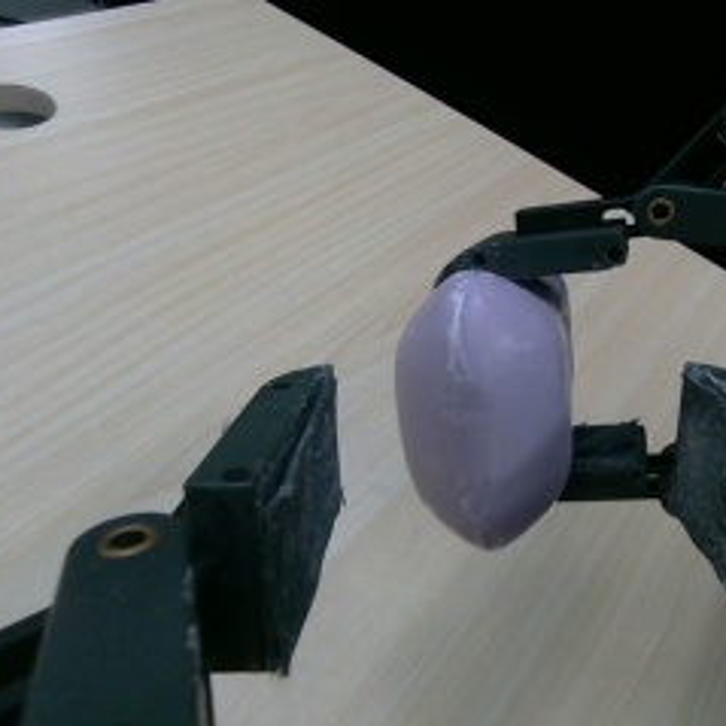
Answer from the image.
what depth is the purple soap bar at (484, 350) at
11.2cm
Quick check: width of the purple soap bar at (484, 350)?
3.2cm
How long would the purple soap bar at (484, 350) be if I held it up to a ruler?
4.9cm
